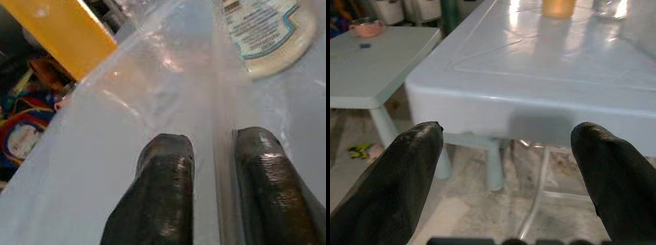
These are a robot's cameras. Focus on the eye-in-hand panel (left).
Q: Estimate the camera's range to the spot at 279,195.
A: 6.4 cm.
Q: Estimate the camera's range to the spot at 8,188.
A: 35.4 cm.
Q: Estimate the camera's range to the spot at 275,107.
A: 17.4 cm.
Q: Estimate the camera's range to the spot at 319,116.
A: 15.0 cm.
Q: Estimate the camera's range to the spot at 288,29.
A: 18.2 cm.
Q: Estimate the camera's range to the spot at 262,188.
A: 6.6 cm.
